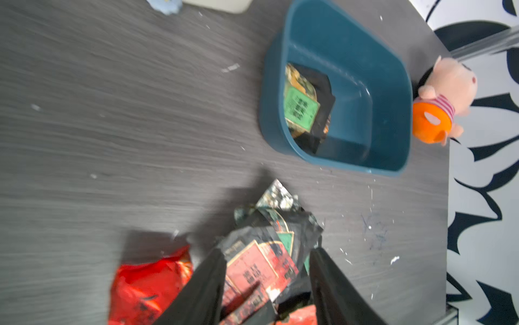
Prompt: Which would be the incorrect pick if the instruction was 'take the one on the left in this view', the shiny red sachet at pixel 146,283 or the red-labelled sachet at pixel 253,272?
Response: The red-labelled sachet

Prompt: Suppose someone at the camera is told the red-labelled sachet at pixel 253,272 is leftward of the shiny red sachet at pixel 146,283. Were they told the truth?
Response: No

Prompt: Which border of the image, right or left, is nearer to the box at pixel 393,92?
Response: Right

